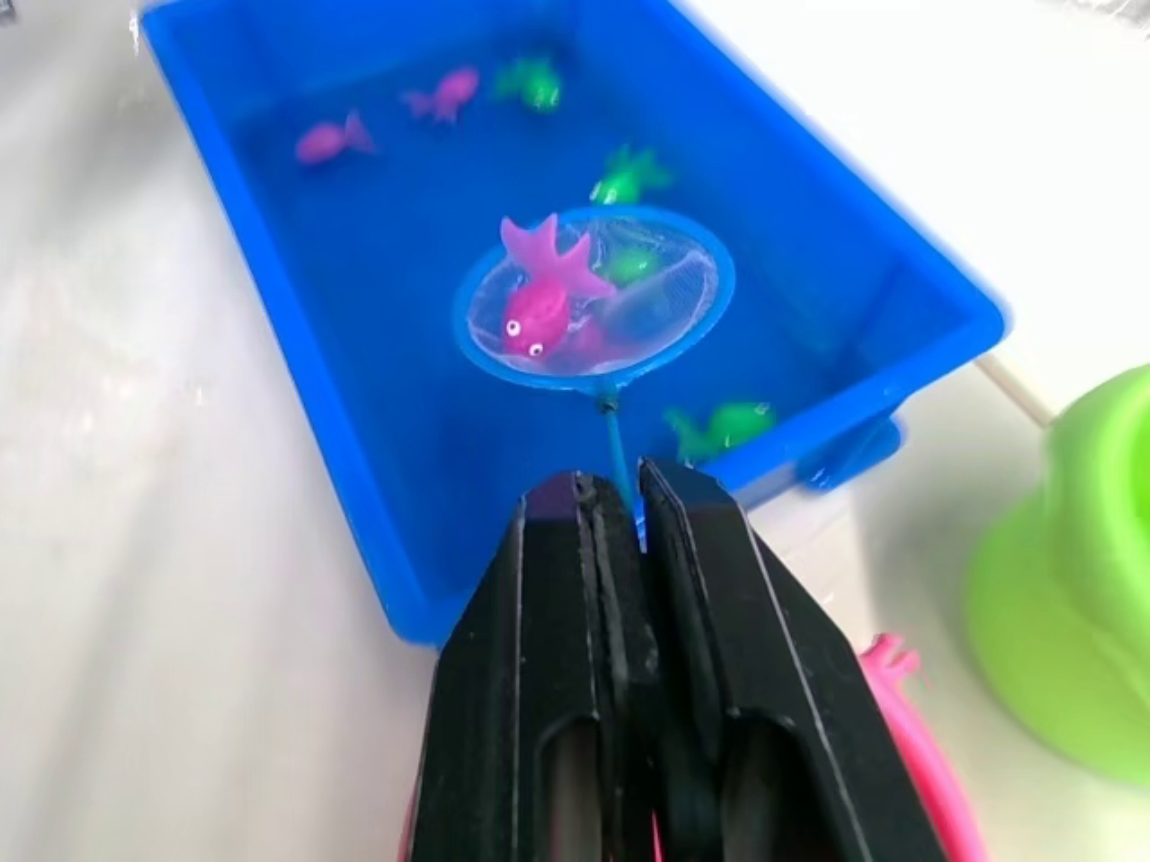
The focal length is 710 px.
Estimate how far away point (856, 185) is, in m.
0.231
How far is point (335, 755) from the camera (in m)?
0.229
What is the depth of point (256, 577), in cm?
25.9
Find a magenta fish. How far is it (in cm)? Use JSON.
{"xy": [536, 318], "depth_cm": 19.8}
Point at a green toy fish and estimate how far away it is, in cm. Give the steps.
Pixel: (529, 79)
Endpoints: (495, 86), (559, 86)
Span in the image = 559 − 495 = 64 px
Real span ≈ 3.3 cm
Distance from the camera = focal length × real span / span in the image = 710 × 3.3 / 64 = 36.6 cm
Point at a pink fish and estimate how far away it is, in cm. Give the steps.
Pixel: (457, 88)
Endpoints: (413, 115), (477, 85)
Span in the image = √((477 − 413)² + (115 − 85)²) = 71 px
Real span ≈ 3.5 cm
Distance from the camera = focal length × real span / span in the image = 710 × 3.5 / 71 = 35.0 cm
